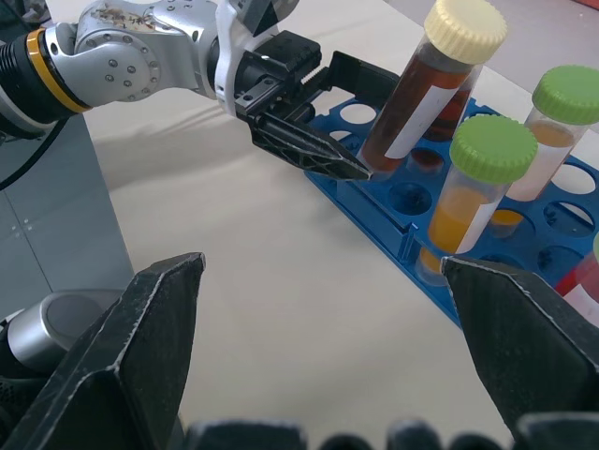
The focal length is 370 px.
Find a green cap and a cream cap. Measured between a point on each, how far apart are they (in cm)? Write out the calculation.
Green cap: pixel (493, 149), depth ≈ 15.5 cm
Cream cap: pixel (466, 30), depth ≈ 18.1 cm
Offset across the image ≈ 6.4 cm
Depth offset = 18.1 - 15.5 = 2.6 cm
Distance = √(offset across the image² + depth offset²) = √(6.4² + 2.6²) = 6.9 cm
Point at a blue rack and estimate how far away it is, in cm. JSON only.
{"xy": [391, 210], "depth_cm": 23.3}
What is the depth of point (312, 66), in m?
0.246
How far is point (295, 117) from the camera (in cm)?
24.4
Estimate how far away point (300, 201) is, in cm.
29.6
